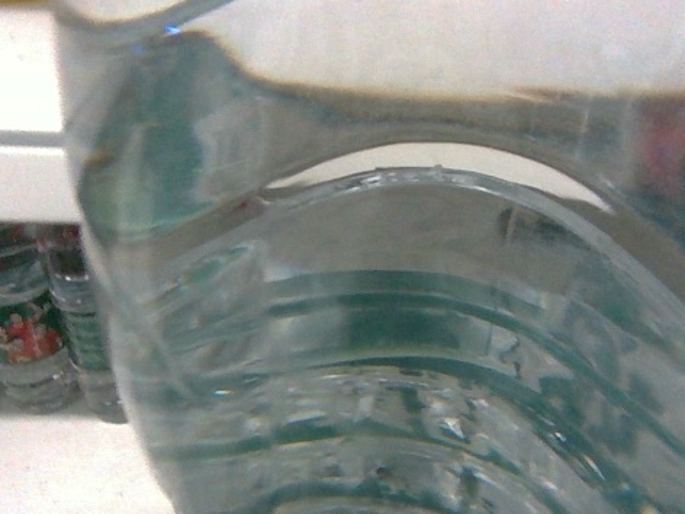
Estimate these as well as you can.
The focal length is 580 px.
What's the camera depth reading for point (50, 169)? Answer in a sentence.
Point (50, 169) sits about 20.5 cm away.
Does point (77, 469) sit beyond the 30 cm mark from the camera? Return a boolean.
True
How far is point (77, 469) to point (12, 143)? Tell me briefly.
roughly 29.8 cm
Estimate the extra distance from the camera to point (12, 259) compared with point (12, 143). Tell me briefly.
16.9 cm, approximately.
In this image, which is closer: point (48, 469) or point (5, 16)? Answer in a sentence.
Point (5, 16) is in front.
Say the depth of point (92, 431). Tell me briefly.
44.2 cm, roughly.
